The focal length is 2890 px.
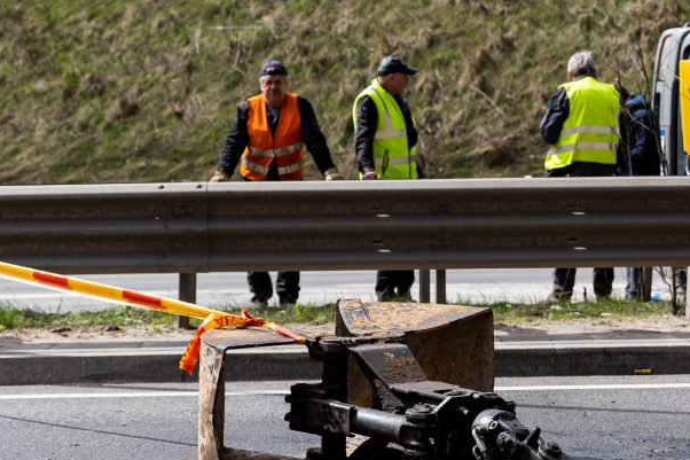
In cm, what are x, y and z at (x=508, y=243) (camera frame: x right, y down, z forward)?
(95, 8, 1676)

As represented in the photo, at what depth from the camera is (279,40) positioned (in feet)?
143

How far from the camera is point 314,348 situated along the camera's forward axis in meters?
10.7

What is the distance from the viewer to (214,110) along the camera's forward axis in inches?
1638

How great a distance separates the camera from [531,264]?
1675cm

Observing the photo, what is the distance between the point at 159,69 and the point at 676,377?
1135 inches

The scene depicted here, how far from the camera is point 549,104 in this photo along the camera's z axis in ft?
70.5

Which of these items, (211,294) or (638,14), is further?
(638,14)

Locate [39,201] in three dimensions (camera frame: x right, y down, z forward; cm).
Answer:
(-173, -16, 1639)

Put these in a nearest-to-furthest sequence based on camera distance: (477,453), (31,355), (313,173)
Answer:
(477,453) < (31,355) < (313,173)

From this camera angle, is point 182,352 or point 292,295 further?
point 292,295

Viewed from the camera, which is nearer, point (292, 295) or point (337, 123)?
point (292, 295)

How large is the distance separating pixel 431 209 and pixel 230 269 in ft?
4.11

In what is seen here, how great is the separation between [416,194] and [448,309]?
4.88m

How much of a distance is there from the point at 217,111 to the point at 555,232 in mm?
25101

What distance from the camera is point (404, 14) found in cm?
4406

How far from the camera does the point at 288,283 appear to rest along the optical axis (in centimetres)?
2165

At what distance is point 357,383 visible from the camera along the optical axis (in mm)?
10714

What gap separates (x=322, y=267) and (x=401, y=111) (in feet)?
16.4

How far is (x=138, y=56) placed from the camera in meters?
43.7

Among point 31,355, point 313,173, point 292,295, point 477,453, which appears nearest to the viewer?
point 477,453

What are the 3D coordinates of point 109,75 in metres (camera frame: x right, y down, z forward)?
(-3.52, -2.31, 43.18)

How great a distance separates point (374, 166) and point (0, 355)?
6.37 m
